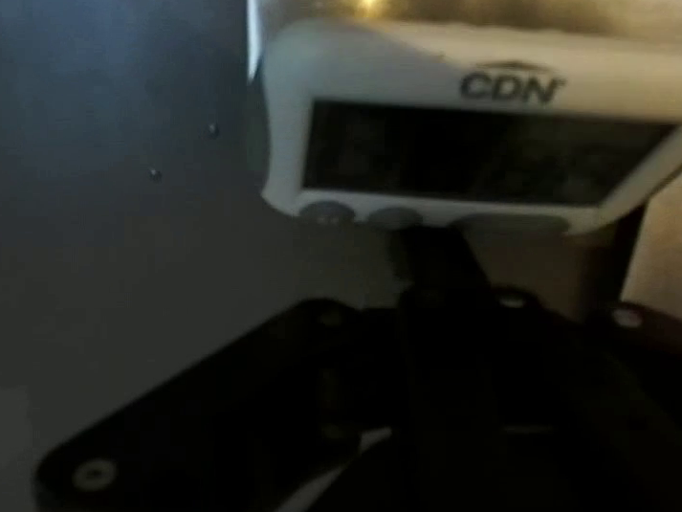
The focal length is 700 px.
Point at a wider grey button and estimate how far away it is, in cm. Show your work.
Position in the image: (545, 225)
Endpoints: (456, 222), (568, 226)
Size in the image = √((568 − 456)² + (226 − 222)²) = 112 px
True size ≈ 2.1 cm
Distance = focal length × true size / size in the image = 700 × 2.1 / 112 = 13.1 cm
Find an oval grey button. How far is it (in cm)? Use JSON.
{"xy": [392, 218], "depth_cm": 13.6}
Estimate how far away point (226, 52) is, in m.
0.157
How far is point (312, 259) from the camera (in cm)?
17.7
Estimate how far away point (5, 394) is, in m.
0.199
